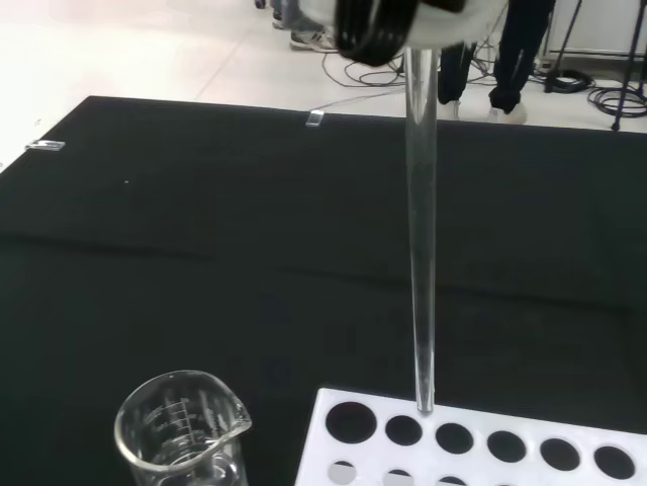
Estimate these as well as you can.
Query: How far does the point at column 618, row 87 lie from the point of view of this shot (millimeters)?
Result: 2653 millimeters
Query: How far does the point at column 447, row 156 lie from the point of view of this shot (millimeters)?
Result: 765 millimeters
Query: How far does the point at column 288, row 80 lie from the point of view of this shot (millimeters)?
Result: 2764 millimeters
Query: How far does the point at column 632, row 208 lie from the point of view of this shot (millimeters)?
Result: 672 millimeters
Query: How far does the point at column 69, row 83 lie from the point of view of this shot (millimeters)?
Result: 2772 millimeters
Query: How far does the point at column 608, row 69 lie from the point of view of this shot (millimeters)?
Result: 2743 millimeters
